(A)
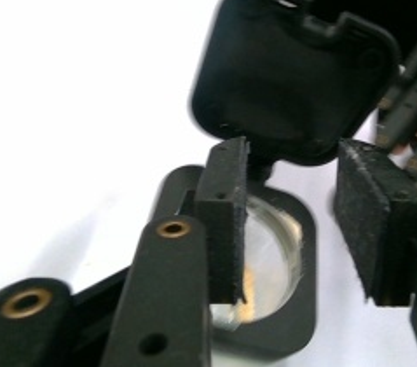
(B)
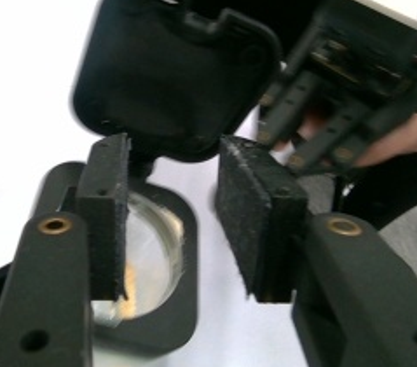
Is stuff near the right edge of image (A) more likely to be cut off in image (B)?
no
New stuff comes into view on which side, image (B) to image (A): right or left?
left
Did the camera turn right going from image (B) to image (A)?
no
